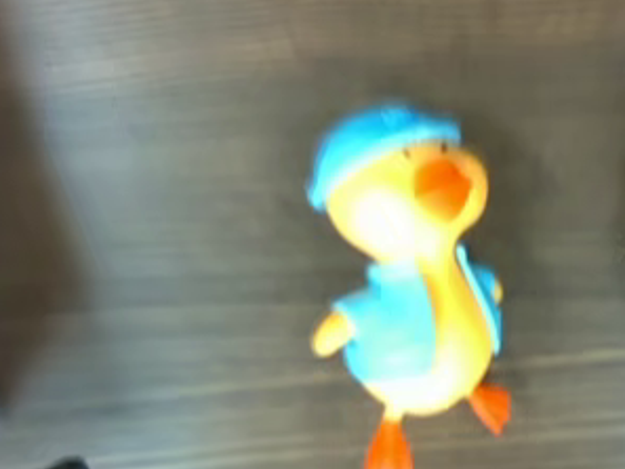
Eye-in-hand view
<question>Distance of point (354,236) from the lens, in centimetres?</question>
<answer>Approx. 22.1 centimetres</answer>
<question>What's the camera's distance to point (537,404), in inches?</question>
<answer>Approx. 10.2 inches</answer>
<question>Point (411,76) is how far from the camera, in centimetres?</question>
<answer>Approx. 24.8 centimetres</answer>
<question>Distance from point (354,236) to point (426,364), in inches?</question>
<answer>Approx. 1.8 inches</answer>
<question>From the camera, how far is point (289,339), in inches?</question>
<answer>Approx. 10.8 inches</answer>
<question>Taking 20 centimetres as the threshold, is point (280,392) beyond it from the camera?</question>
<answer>Yes</answer>
